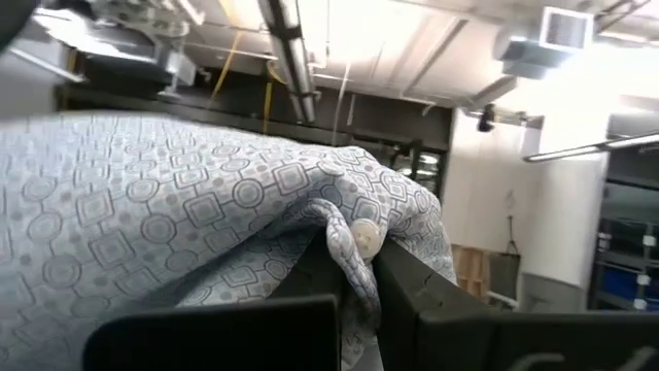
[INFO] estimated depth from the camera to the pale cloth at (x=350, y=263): 8 cm
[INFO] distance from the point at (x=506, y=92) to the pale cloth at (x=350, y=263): 447 cm
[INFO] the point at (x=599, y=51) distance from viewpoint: 263 cm
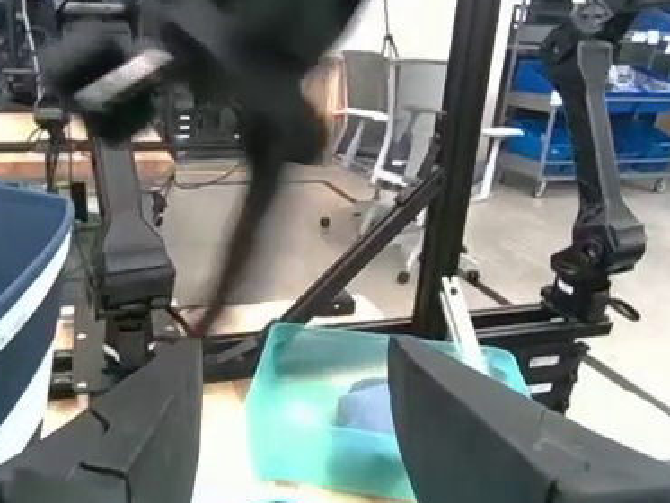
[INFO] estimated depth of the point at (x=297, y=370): 66 cm
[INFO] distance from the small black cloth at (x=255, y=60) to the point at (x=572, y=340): 69 cm
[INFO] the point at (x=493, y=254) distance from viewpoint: 356 cm
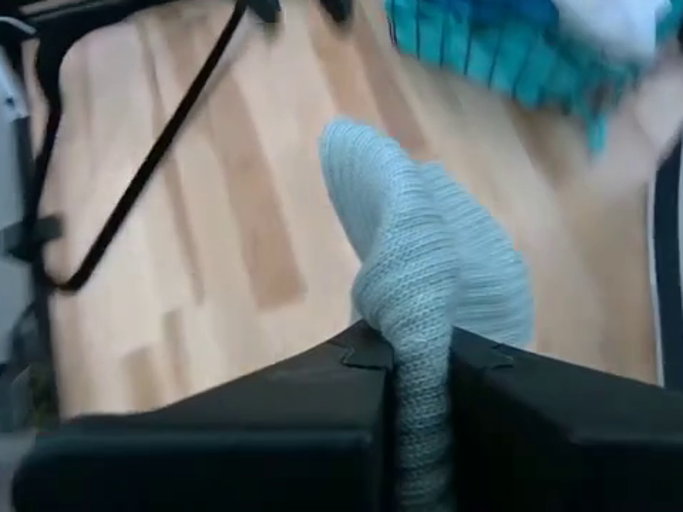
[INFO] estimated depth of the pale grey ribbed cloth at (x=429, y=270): 9 cm
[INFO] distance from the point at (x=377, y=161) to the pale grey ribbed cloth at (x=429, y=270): 3 cm
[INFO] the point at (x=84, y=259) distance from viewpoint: 45 cm
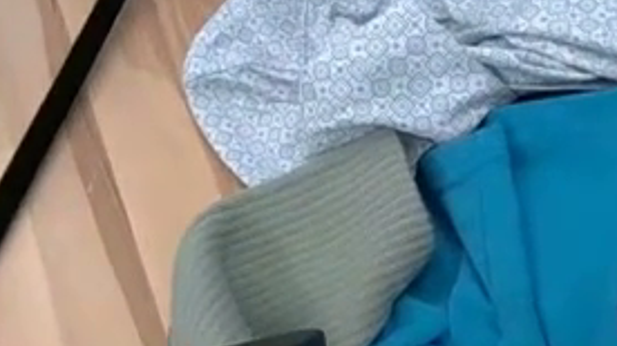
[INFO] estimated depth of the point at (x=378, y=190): 29 cm
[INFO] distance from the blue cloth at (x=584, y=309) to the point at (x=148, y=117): 25 cm
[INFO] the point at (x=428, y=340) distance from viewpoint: 27 cm
